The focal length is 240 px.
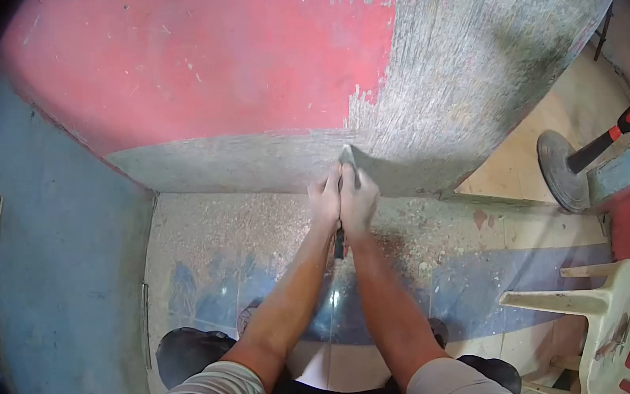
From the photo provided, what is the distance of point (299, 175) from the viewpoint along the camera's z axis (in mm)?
643

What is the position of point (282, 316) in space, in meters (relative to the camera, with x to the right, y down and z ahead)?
(-0.055, 0.189, 0.350)

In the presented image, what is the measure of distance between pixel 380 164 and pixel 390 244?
0.27m

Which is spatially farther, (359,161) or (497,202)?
(497,202)

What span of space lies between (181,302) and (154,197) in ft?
1.42

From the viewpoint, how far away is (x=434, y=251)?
26.37 inches

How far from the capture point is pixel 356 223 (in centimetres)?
44.6

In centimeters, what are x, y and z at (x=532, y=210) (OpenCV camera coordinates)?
(80.1, 3.8, 62.6)

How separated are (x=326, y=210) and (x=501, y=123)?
373 millimetres

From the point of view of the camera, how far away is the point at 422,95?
1.059 ft

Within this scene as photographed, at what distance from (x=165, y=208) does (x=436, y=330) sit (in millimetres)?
1044

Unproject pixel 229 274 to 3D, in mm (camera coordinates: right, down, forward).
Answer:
(-282, 245, 727)

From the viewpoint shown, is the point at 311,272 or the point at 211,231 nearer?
the point at 311,272

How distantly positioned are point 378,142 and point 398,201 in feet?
1.04

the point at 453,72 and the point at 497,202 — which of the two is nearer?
the point at 453,72

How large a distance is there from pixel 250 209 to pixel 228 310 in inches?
13.44

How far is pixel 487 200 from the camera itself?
64.4 cm

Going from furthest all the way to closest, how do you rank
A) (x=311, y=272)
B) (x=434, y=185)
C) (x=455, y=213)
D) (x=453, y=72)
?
1. (x=455, y=213)
2. (x=434, y=185)
3. (x=311, y=272)
4. (x=453, y=72)

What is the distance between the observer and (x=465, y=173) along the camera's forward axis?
1.743ft

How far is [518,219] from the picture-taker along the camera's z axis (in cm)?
64.2

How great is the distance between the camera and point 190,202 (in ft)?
2.70

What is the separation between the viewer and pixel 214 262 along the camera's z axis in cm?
74.7

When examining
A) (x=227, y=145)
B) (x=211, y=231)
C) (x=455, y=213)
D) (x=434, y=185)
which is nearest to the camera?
(x=227, y=145)
